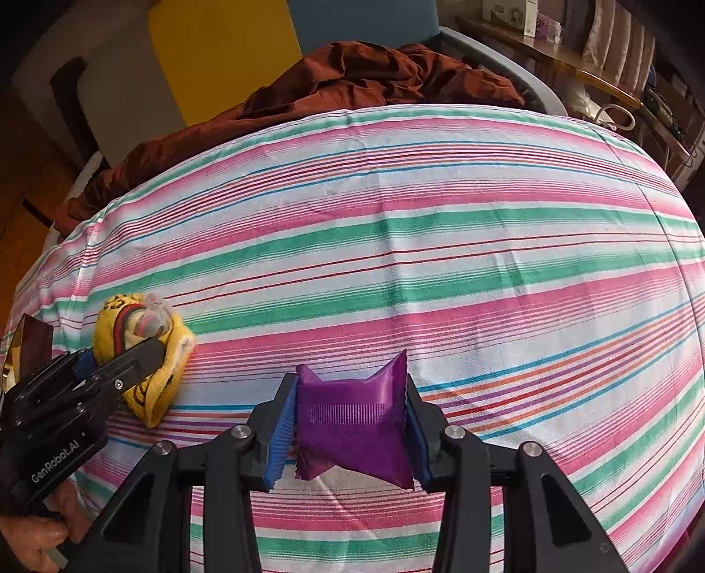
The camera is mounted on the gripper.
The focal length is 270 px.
Question: Tell me by how much pixel [542, 332] is farther from the camera than pixel [465, 432]. Reply in plain English.
Answer: Just about 48 mm.

Question: Tell me by how much pixel [508, 204] is farther from the camera than pixel [422, 373]. Reply in plain English.
Answer: Just about 28 mm.

Question: What's the distance to pixel [544, 177] from the camera position? Reply in plain English.
Answer: About 162 mm.

Question: depth of pixel [275, 502]
Reply in plain English.
Answer: Around 112 mm.

Question: the camera and pixel [488, 344] less than 73 mm apart? Yes or no?
Answer: no

